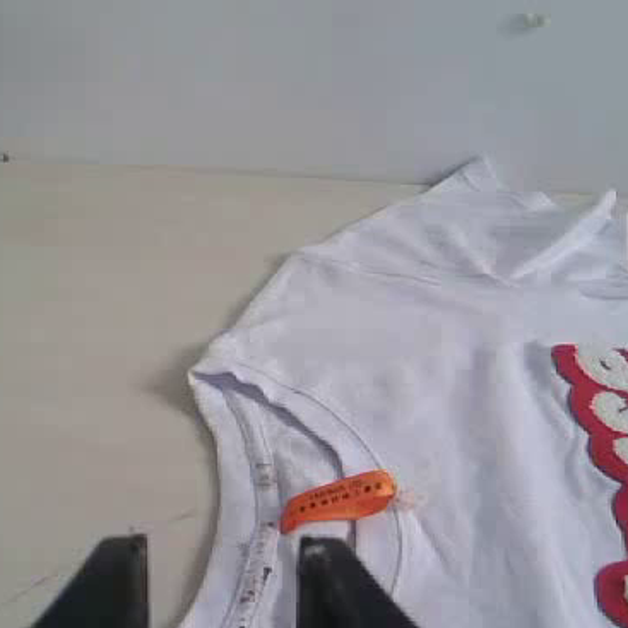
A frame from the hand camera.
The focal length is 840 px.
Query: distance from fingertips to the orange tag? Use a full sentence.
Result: The orange tag is located 24.1 centimeters from the end effector's fingertips.
